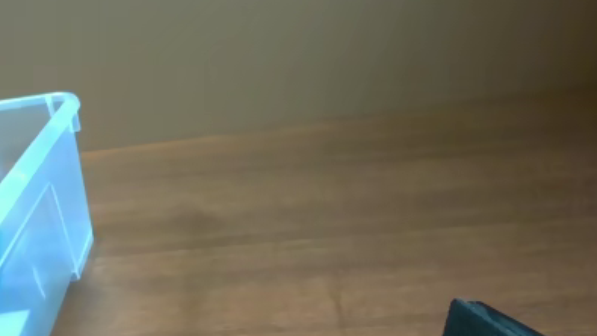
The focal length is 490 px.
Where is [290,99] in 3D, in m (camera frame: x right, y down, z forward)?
(-0.011, -0.086, 0.617)

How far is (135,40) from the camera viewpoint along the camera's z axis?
546 millimetres

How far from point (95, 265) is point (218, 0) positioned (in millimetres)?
317

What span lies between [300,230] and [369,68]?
26.4 cm

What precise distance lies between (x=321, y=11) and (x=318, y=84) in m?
0.089

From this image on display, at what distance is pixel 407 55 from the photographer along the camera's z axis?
0.614m

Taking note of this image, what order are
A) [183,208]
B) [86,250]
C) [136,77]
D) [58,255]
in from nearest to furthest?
[58,255] → [86,250] → [183,208] → [136,77]

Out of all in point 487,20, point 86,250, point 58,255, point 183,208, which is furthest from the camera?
point 487,20

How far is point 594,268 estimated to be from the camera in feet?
1.257

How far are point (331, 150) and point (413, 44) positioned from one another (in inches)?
6.60

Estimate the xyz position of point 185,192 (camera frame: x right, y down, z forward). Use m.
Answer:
(-0.119, 0.026, 0.505)

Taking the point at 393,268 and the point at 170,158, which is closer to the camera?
the point at 393,268

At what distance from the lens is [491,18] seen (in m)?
0.610

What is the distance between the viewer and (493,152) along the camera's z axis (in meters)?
0.541

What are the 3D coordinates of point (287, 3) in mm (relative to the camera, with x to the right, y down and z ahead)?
(-13, -188, 558)

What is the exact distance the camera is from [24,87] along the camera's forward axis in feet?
1.808

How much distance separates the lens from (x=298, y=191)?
1.626 feet

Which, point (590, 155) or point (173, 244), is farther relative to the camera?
point (590, 155)

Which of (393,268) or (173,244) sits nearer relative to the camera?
(393,268)

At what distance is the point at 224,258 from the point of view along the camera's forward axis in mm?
410

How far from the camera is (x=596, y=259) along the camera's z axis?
391mm

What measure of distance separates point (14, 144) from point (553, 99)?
61.4 centimetres

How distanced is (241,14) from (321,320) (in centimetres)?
35.8
